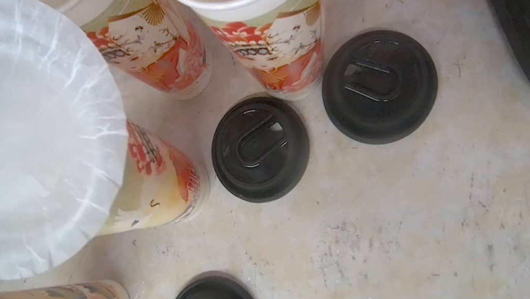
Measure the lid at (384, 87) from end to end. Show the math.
Actual size ≈ 8.7 cm
Edge pixels: (323, 87), (437, 87)
Size in pixels = 437 − 323 = 114 px
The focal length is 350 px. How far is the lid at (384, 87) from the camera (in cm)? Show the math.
Depth = focal length × actual size ÷ size in pixels = 350 × 8.7 ÷ 114 = 26.7 cm
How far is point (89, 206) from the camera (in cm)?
15.7
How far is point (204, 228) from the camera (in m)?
0.32
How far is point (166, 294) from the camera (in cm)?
32.8
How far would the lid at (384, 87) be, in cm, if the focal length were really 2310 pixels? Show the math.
Depth = focal length × actual size ÷ size in pixels = 2310 × 8.7 ÷ 114 = 176.3 cm
